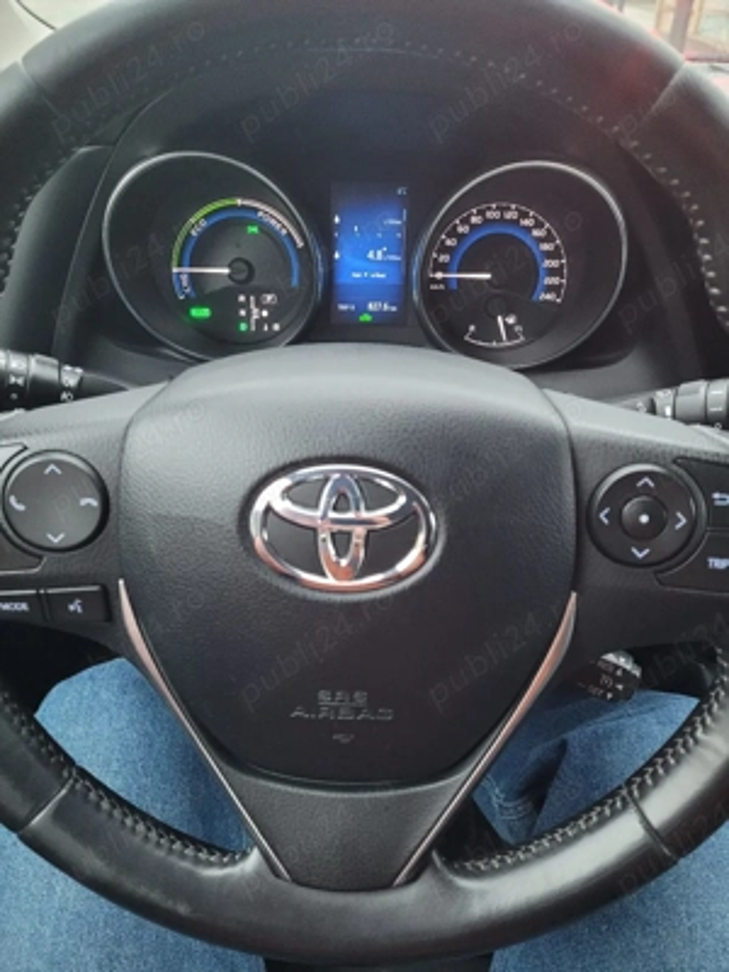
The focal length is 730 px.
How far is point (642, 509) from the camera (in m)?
0.267
